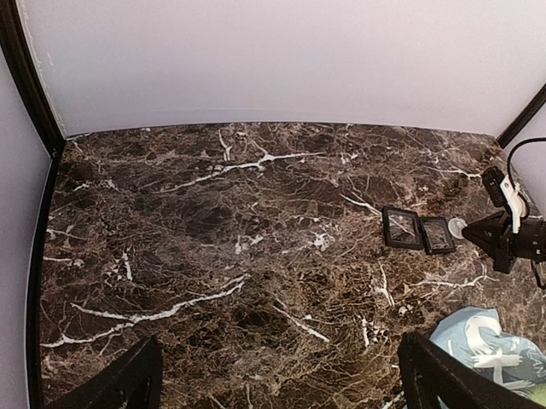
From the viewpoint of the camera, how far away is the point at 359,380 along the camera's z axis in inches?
12.20

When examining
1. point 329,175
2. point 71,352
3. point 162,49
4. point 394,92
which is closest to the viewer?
point 71,352

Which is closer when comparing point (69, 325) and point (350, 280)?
point (69, 325)

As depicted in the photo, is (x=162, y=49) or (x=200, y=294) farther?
(x=162, y=49)

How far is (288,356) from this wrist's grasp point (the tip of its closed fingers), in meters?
0.260

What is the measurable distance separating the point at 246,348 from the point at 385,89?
508mm

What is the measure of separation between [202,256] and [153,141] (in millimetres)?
221

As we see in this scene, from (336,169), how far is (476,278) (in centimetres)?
32.7

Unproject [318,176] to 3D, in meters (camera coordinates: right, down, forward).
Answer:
(0.083, -0.043, 0.476)

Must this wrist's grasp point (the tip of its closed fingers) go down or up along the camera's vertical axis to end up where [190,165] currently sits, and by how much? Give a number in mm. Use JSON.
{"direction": "up", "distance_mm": 112}

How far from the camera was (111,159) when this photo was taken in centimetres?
42.4

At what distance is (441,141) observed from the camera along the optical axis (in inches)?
24.05

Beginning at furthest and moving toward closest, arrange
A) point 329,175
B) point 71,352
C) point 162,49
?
point 329,175 > point 162,49 > point 71,352

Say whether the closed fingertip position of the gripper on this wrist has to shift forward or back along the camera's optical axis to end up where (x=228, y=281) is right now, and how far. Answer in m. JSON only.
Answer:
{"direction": "forward", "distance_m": 0.264}

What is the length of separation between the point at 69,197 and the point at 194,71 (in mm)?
275

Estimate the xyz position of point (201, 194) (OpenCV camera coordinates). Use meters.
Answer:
(-0.096, -0.012, 0.419)

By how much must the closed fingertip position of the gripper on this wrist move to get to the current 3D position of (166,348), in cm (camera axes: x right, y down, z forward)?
(-12.0, 11.5, 20.5)

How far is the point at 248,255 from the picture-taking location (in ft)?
1.251

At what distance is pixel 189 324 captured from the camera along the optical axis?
1.047ft

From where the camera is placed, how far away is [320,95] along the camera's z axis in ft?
1.661

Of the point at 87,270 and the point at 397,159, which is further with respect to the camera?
the point at 397,159

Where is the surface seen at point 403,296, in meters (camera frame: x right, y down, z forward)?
(0.198, 0.138, 0.383)

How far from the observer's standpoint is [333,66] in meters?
0.454

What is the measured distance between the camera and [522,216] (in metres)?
0.305

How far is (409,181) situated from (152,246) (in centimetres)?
45.6

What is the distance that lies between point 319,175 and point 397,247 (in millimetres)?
173

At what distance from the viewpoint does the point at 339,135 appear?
1.781ft
